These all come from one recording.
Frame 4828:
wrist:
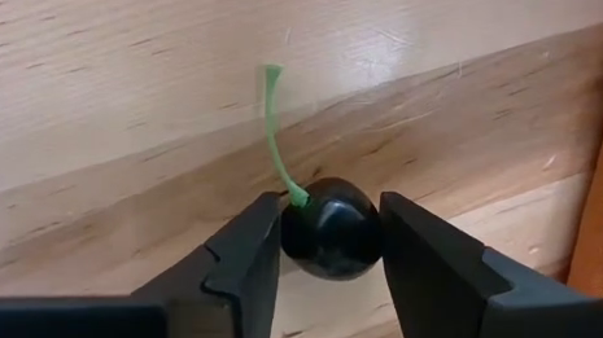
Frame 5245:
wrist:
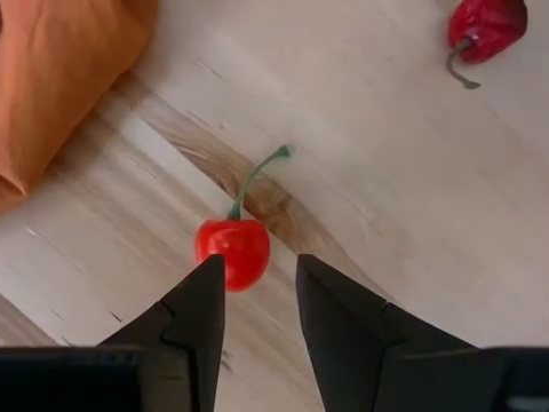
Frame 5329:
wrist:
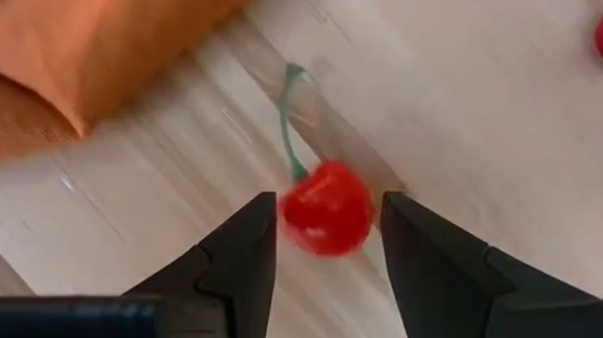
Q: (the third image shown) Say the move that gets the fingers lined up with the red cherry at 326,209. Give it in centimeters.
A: 0.3 cm left, 0.0 cm up
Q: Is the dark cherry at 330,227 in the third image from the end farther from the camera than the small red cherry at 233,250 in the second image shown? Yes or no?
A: No
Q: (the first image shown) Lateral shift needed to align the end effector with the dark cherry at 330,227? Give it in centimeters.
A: 0.3 cm left
